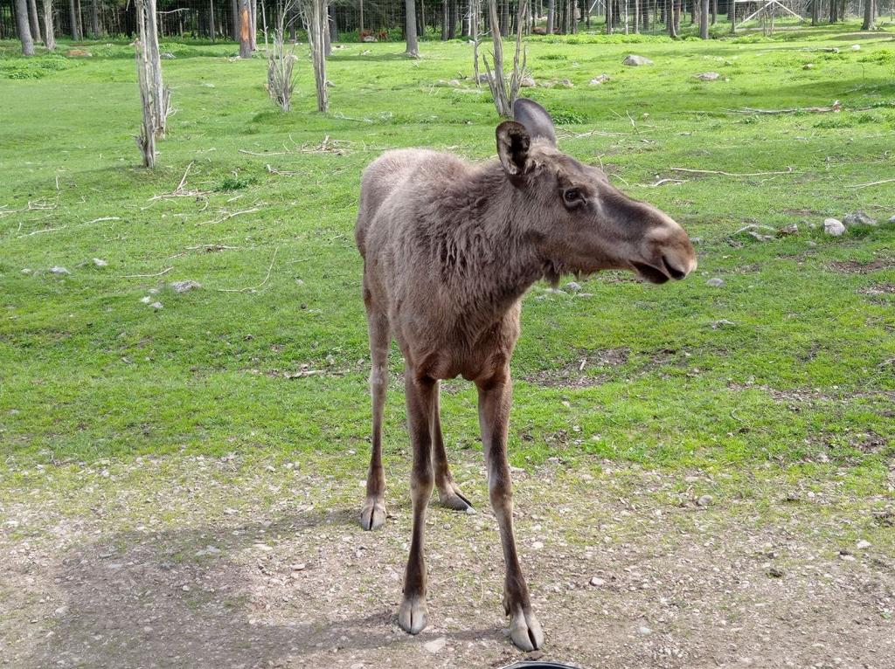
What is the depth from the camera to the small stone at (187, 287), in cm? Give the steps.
Edges: (172, 288), (200, 284)
Physical size parallel to the image plane ≈ 32.8 cm
Apparent size = √((200 - 172)² + (288 - 284)²) = 28 px
Focal length ≈ 900 px
Depth = focal length · physical size / apparent size = 900 · 32.8 / 28 = 1054.3 cm
